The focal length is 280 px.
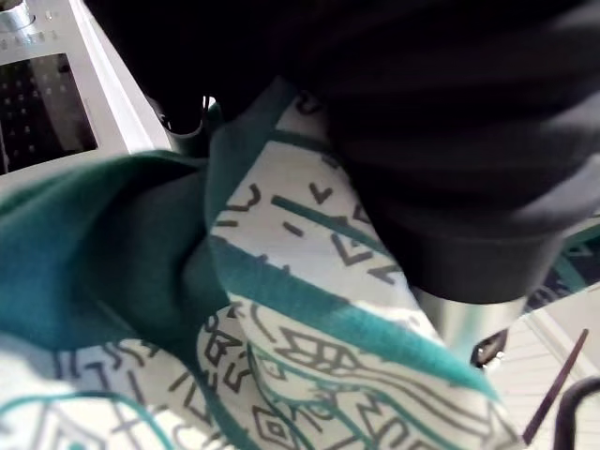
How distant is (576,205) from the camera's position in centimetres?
4.9

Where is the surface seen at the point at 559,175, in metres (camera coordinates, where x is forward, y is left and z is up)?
(0.047, -0.042, 0.010)

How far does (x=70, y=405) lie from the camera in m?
0.061

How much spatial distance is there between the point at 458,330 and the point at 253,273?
0.051 metres

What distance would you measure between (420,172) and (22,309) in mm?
88

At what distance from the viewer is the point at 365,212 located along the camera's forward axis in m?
0.062

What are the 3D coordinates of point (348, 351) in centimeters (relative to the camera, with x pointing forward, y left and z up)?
(6.8, -1.0, -2.8)

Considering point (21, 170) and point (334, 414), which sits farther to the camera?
point (21, 170)

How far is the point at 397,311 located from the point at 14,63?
0.391 meters

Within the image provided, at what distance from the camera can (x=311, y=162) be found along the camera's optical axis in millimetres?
66

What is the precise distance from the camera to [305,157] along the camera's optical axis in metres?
0.065

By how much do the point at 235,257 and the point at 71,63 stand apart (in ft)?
1.060

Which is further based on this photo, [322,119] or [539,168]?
[322,119]

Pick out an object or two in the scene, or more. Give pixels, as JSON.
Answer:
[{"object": "teal cloth", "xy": [112, 233]}]

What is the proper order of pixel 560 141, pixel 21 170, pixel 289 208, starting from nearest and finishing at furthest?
1. pixel 560 141
2. pixel 289 208
3. pixel 21 170

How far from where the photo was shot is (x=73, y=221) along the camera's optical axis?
72 mm

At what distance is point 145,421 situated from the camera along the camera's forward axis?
0.066 meters

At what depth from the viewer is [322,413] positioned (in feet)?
0.258
